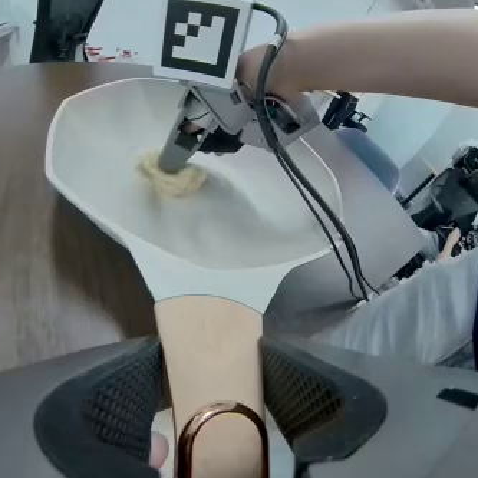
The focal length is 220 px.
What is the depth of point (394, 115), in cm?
334.8
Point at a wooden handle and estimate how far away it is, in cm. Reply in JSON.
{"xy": [208, 336], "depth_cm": 9.3}
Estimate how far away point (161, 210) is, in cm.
24.9
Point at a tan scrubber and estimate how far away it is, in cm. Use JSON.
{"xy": [183, 183], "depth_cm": 26.5}
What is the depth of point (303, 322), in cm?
22.2
